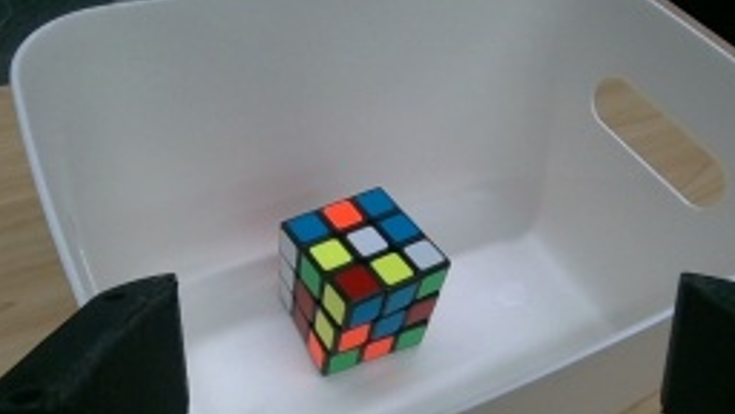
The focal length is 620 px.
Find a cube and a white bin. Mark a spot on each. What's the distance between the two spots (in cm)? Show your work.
Cube: at (363, 263), depth ≈ 26.9 cm
White bin: at (231, 104), depth ≈ 26.4 cm
Difference across the image ≈ 8.8 cm
Depth difference = 26.9 - 26.4 = 0.5 cm
Straight-line distance = sqrt(difference across the image^2 + depth difference^2) = sqrt(8.8^2 + 0.5^2) = 8.8 cm
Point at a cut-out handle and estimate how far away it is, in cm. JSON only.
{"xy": [661, 145], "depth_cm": 46.0}
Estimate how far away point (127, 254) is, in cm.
28.3
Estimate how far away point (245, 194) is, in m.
0.304
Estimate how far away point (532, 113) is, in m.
0.341
